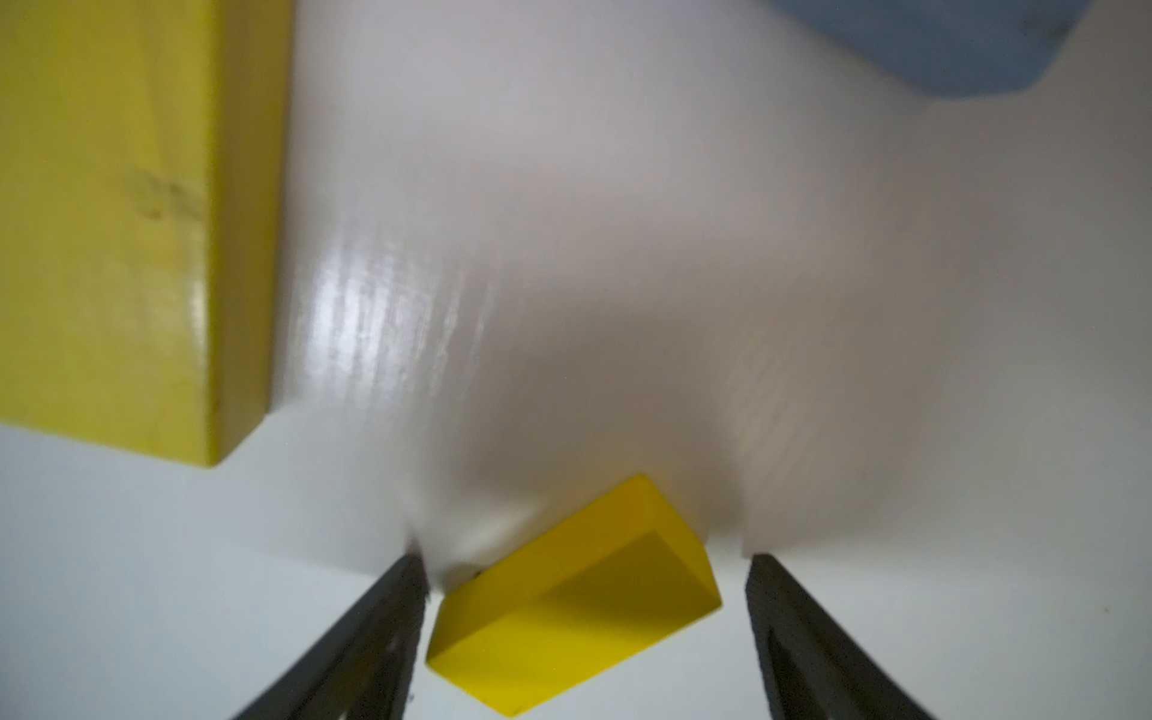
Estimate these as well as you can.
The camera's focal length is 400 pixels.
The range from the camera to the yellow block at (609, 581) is 8.1 cm.
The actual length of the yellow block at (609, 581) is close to 6.3 cm.
